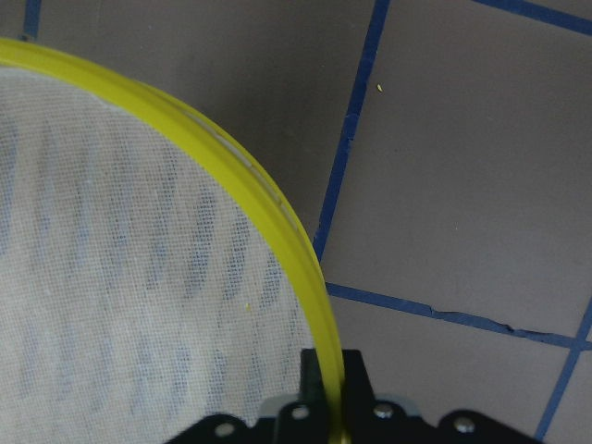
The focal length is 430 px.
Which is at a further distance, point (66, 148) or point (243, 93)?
point (243, 93)

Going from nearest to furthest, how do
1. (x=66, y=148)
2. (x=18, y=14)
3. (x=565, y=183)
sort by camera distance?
(x=66, y=148) → (x=18, y=14) → (x=565, y=183)

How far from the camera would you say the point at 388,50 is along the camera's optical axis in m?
0.310

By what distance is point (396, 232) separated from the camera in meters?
0.339

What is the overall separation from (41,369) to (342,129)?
0.240 m

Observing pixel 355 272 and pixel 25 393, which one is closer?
pixel 25 393

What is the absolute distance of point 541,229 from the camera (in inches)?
13.51

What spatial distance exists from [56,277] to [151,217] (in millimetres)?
51

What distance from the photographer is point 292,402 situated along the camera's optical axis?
120mm

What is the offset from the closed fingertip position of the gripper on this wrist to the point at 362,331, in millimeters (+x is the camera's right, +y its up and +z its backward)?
(41, -32, -195)

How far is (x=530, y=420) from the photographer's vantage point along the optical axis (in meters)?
0.381

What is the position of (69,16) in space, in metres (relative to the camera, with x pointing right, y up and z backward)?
(-0.159, 0.145, -0.299)

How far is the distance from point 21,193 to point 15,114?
0.036 m

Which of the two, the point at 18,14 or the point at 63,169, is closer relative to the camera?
the point at 63,169

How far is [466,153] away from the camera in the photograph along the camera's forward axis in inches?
12.92

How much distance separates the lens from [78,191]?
20.0cm

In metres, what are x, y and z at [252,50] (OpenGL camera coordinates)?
(-0.032, 0.124, -0.308)

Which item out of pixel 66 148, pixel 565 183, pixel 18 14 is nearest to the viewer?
pixel 66 148

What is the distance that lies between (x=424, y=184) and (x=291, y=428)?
0.259m

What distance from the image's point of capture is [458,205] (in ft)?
1.105

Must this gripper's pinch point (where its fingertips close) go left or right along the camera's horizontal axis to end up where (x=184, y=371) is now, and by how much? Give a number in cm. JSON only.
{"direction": "left", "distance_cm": 6.5}

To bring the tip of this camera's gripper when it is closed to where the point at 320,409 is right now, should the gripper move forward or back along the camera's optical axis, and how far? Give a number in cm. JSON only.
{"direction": "back", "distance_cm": 4.3}

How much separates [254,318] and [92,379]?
0.083 meters

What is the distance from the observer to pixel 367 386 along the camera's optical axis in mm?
130

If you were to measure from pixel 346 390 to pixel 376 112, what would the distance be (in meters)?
0.235

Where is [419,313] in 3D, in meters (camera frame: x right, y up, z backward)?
(0.101, -0.074, -0.356)

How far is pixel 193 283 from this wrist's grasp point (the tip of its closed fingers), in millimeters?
82
